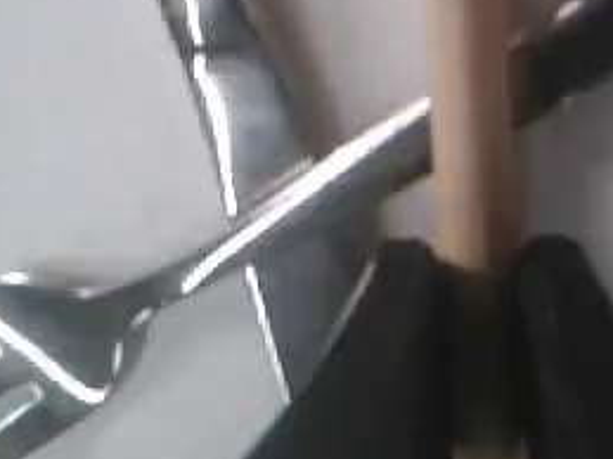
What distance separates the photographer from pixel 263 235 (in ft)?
0.441

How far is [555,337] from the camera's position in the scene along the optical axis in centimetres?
10.1

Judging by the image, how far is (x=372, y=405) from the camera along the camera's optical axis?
9.5 cm

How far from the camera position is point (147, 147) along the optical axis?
0.468ft

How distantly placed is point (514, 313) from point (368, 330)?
0.59 inches

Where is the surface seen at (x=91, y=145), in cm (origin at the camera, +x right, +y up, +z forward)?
(-2.6, 1.0, 14.5)

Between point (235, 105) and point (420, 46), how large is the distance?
0.022 m

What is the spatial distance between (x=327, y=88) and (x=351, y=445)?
48 millimetres

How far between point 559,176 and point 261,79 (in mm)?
34

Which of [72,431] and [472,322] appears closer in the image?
[472,322]

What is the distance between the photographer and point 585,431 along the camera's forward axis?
0.088 metres

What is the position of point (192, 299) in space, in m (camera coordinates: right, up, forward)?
(-0.014, -0.008, 0.150)

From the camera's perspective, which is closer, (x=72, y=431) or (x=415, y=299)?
(x=415, y=299)

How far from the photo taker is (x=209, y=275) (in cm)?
14.4

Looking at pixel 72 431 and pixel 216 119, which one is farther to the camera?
pixel 72 431

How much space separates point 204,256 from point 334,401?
0.161 ft

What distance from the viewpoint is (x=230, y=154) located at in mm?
134

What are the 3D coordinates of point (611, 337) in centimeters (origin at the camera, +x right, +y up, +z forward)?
(2.6, -0.9, 9.8)

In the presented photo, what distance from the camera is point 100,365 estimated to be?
15.6 centimetres

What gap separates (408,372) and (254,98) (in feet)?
0.138

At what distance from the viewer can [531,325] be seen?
0.104 meters
